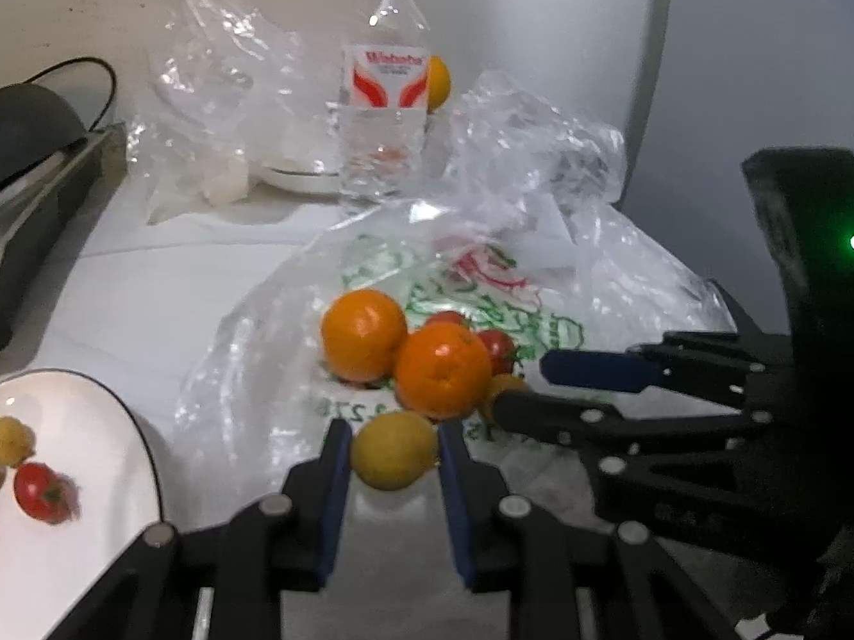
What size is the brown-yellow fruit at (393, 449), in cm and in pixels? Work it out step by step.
True size ≈ 2.6 cm
Edge pixels: (359, 477), (429, 422)
Size in pixels = √((429 − 359)² + (477 − 422)²) = 89 px
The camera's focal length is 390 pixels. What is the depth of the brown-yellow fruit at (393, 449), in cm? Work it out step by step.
Distance = focal length × true size ÷ size in pixels = 390 × 2.6 ÷ 89 = 11.4 cm
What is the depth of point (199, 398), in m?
0.17
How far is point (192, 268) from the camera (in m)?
0.27
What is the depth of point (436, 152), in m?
0.26
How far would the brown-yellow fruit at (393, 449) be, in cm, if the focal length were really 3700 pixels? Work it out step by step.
Distance = focal length × true size ÷ size in pixels = 3700 × 2.6 ÷ 89 = 108.1 cm
